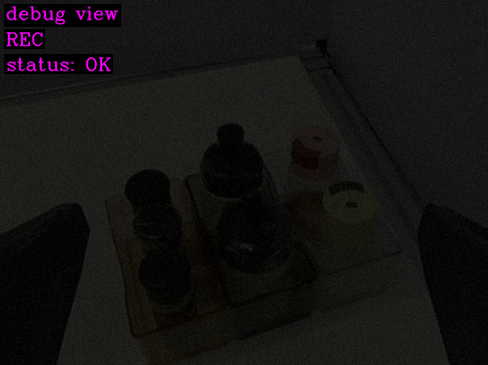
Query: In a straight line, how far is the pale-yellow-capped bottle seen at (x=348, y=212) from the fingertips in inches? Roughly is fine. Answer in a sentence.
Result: The straight-line distance between the gripper tips and the pale-yellow-capped bottle seen at (x=348, y=212) is 13 in.
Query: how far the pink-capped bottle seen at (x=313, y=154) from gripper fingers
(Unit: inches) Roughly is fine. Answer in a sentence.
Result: The distance separating the pink-capped bottle seen at (x=313, y=154) from the fingertips is 14 in.
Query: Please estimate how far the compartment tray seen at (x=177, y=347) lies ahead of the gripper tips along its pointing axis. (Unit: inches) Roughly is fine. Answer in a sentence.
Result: Along the gripper's pointing direction, the compartment tray seen at (x=177, y=347) lies ahead of the fingertips by 4 in.
